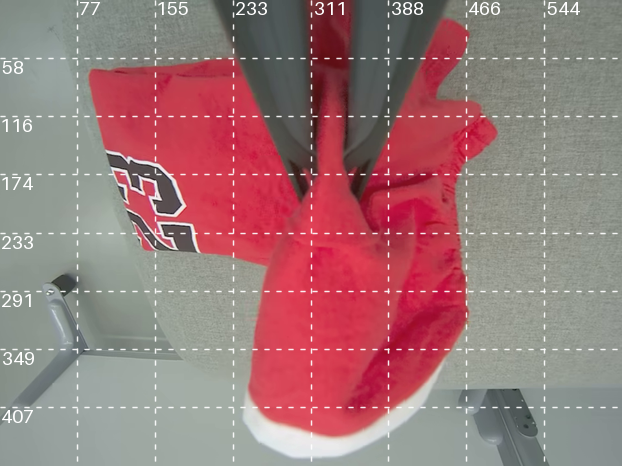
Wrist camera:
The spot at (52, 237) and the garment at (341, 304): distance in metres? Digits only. 0.826
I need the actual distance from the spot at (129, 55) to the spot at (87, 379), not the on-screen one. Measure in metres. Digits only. 0.783
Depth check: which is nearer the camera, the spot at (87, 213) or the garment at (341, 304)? garment at (341, 304)
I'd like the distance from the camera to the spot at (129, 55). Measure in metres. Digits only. 0.229
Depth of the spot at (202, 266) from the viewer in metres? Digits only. 0.296
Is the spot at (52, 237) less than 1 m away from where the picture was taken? Yes.
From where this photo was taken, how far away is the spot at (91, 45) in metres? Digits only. 0.232
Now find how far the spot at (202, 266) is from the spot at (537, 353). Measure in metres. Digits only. 0.322
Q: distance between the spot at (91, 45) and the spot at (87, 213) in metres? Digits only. 0.538
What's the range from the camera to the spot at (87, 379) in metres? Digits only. 0.749
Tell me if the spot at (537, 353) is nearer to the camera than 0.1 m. No.
